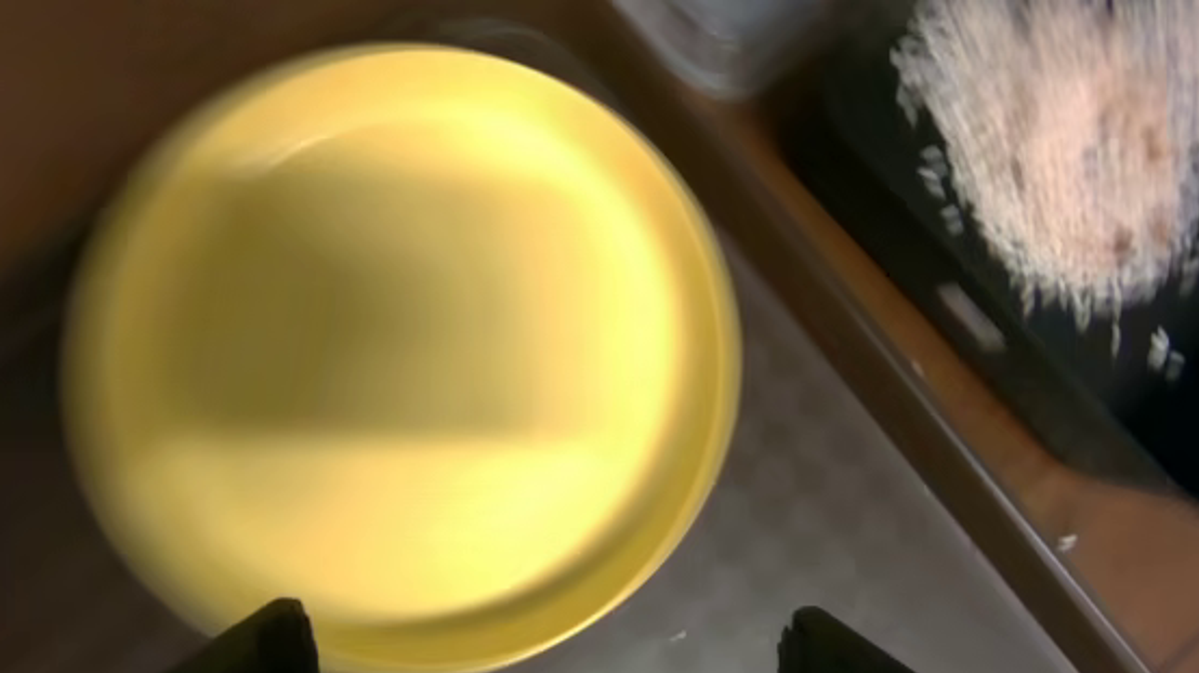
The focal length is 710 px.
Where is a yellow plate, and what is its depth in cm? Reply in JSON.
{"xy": [401, 366], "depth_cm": 21.9}
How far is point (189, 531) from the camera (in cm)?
20.7
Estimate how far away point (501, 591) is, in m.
0.214
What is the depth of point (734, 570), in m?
0.223
